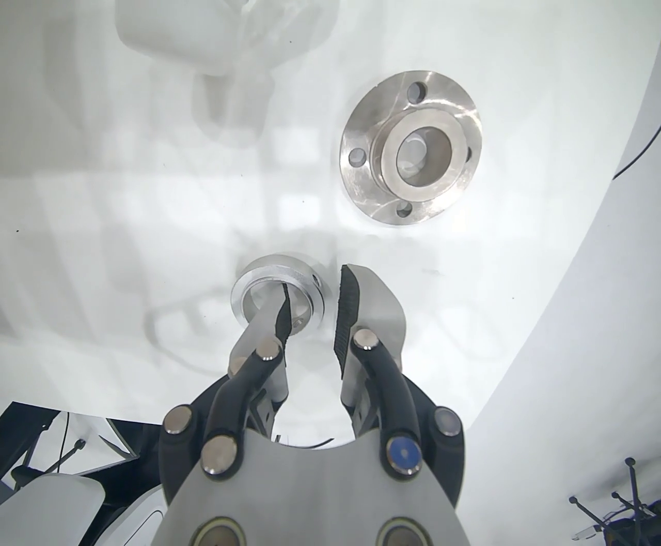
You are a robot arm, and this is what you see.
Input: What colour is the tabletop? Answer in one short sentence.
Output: The tabletop is white.
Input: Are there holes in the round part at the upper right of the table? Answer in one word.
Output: Yes
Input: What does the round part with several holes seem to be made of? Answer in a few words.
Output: Shiny, silvery metal
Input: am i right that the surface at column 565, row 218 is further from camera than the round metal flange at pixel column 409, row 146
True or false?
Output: true
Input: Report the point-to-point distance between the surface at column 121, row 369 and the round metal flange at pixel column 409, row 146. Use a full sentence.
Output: The round metal flange at pixel column 409, row 146 lies at a distance from the surface at column 121, row 369 of about 9.6 in.
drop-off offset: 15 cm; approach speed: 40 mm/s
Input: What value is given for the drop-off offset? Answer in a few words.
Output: 15 cm
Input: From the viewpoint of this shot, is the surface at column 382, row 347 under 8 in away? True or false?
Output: true
